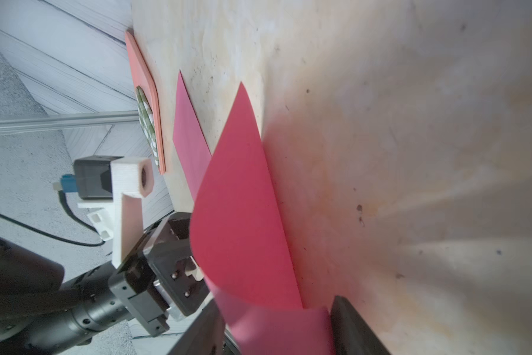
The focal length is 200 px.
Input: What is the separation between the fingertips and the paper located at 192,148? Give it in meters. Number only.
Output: 0.292
